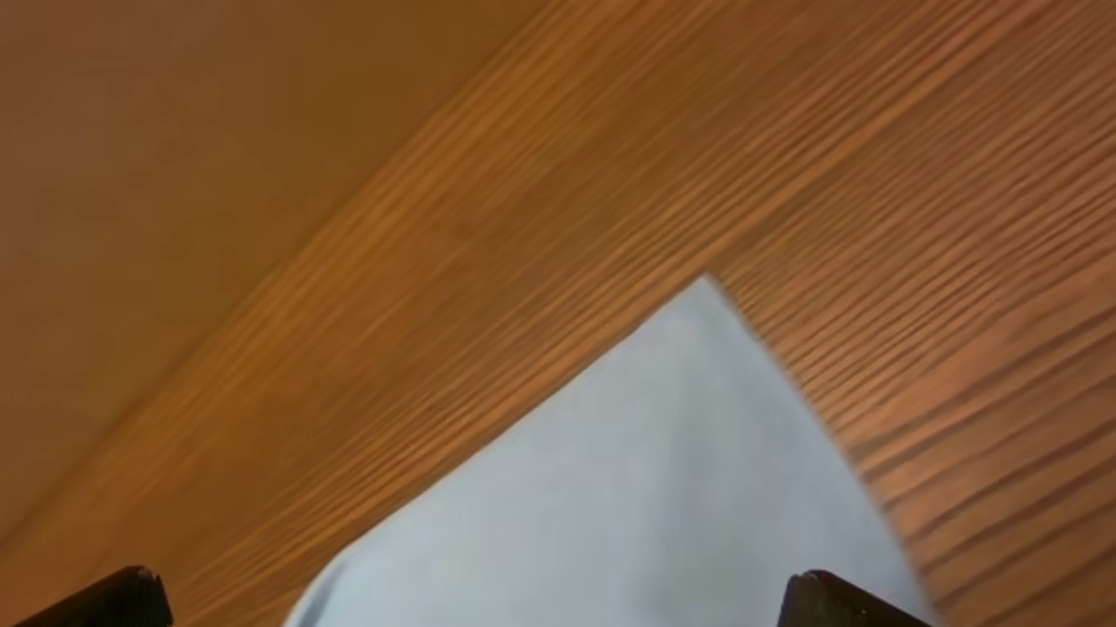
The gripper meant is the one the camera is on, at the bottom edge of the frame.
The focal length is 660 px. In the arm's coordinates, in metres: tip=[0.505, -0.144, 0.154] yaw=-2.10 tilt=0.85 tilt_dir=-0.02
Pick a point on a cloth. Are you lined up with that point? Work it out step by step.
Cloth: pixel (556, 597)
Going straight down, the gripper lands at: (697, 578)
Gap right in the image ~ -0.053 m
Gap up in the image ~ -0.008 m
Image right, in the arm's axes = (cos(yaw), sin(yaw)) = (cos(-2.10), sin(-2.10)) = (-0.505, -0.863)
Image up, in the arm's axes = (-sin(yaw), cos(yaw)) = (0.863, -0.505)
Move = gap right * image right + gap up * image up = -0.053 * (-0.505, -0.863) + (-0.008) * (0.863, -0.505) = (0.020, 0.050) m
Target = tip + move = (0.505, -0.144) + (0.020, 0.050) = (0.525, -0.094) m
Distance to move = sqrt(0.020**2 + 0.050**2) = 0.054 m
Lined up (within 0.02 m)? 0.054 >= 0.02, so no
